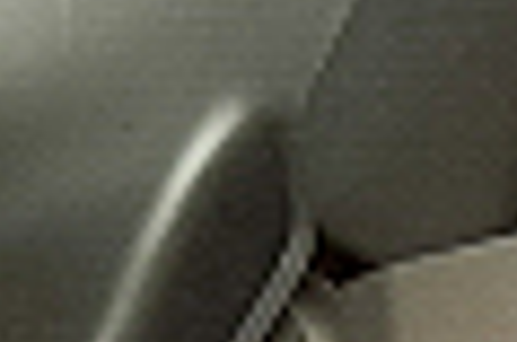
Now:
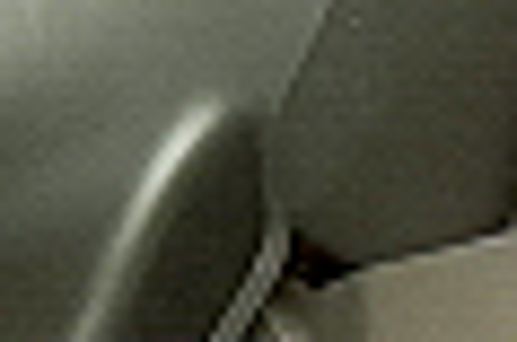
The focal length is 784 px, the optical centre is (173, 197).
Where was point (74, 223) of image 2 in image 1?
[103, 220]
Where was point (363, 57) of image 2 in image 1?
[383, 56]
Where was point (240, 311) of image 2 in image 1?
[267, 306]
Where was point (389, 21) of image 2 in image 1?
[409, 22]
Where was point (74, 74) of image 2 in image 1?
[104, 73]
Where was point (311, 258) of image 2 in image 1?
[334, 255]
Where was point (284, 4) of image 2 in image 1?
[308, 5]
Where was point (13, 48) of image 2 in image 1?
[45, 48]
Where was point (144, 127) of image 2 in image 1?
[171, 125]
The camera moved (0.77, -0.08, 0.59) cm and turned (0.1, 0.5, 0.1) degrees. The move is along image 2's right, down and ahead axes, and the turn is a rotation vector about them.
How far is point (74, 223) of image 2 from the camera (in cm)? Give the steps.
Match in image 1: (103, 220)
Lens distortion: small
Without the rotation = (103, 220) rotated by (-0.1, -0.5, -0.1) degrees = (96, 222)
Disparity in x = 96 - 74 = 22 px
Pixels from centre = 96 - 173 = -77 px
Depth = (focal length · move right - pixels from centre · move ahead) / disparity = (784 · 0.77 - (-77) · 0.59) / 22 = (603.68 - (-45.43)) / 22 = 649.11 / 22 = 29.5 cm
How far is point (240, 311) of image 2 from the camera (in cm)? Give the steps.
Match in image 1: (267, 306)
Lens distortion: small
Without the rotation = (267, 306) rotated by (-0.1, -0.5, -0.1) degrees = (260, 307)
Disparity in x = 260 - 240 = 20 px
Pixels from centre = 260 - 173 = 87 px
Depth = (focal length · move right - pixels from centre · move ahead) / disparity = (784 · 0.77 - 87 · 0.59) / 20 = (603.68 - 51.33) / 20 = 552.35 / 20 = 27.6 cm
